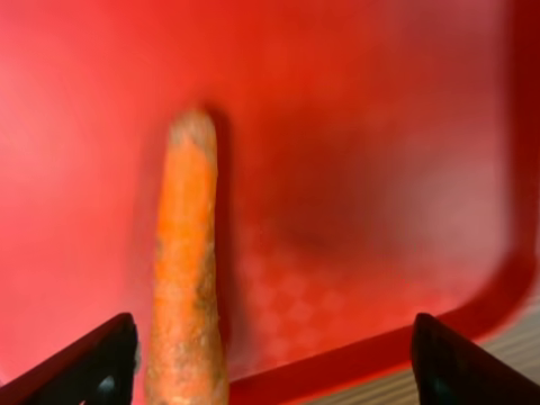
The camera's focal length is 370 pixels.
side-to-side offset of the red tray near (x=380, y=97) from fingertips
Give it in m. right by 0.046 m
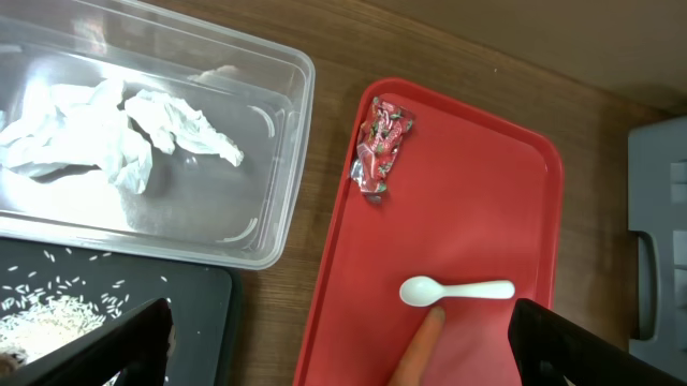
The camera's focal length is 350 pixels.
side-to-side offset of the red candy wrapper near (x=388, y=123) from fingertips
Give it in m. right by 0.051 m
